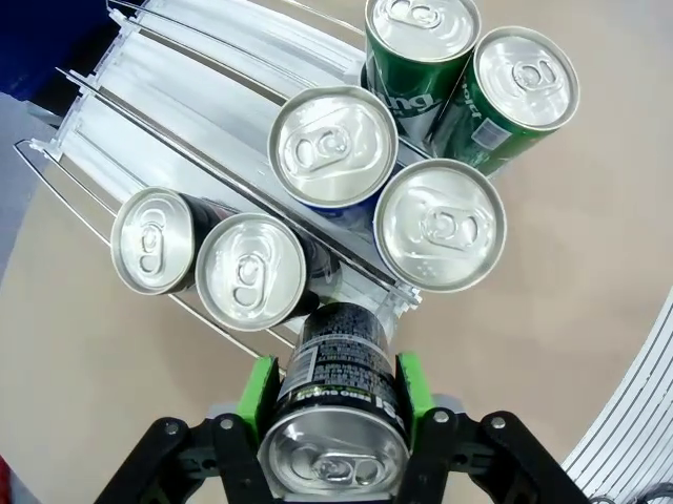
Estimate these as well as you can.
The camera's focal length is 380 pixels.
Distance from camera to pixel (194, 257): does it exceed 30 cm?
Nope
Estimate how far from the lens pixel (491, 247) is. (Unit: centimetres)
Somewhere near 14.2 cm.
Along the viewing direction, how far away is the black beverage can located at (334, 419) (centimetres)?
The depth is 10.0 cm.
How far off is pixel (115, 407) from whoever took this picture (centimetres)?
I'd estimate 30.6 cm.
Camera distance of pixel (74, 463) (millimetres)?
It's about 313 mm away.
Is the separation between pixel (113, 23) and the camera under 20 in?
Yep
